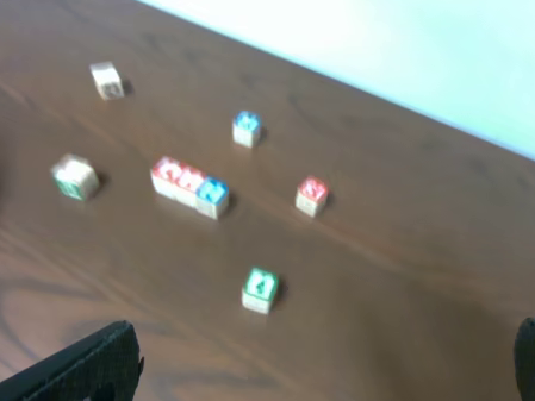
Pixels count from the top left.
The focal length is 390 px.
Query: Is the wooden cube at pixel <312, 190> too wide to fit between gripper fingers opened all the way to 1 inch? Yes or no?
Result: yes
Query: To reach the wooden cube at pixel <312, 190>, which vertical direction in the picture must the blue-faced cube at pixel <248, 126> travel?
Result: down
